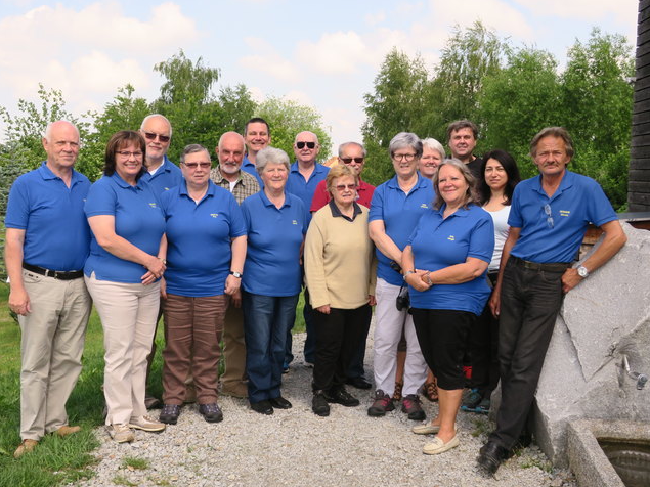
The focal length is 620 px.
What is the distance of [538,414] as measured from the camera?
4750 millimetres

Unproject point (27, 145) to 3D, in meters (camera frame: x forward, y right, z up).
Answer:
(23.83, -11.45, 3.76)

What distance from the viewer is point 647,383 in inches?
178

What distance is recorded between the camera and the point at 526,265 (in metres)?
4.69

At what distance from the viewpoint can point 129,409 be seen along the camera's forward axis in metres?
5.07

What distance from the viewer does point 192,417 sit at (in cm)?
556

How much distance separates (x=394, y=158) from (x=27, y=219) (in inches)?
119

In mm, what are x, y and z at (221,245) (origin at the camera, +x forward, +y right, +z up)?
(5304, -884, -13)

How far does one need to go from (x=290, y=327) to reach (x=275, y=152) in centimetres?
166

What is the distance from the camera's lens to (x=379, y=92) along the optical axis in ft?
135

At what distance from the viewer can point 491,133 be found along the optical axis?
115 feet

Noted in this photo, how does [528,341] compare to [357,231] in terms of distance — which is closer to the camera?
[528,341]

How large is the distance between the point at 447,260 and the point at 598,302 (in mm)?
1152

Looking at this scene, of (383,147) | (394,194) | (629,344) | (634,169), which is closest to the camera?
(629,344)

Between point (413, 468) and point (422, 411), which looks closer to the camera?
point (413, 468)

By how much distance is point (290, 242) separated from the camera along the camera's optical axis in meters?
5.59

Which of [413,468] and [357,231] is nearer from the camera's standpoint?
[413,468]

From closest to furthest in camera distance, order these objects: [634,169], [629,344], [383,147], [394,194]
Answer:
[629,344], [394,194], [634,169], [383,147]

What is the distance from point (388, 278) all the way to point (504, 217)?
45.1 inches

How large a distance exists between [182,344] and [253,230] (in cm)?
118

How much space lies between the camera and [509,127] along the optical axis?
3406 cm

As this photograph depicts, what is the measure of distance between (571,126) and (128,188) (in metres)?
32.8

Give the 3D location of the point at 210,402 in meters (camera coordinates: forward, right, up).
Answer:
(5.57, -1.03, -1.43)
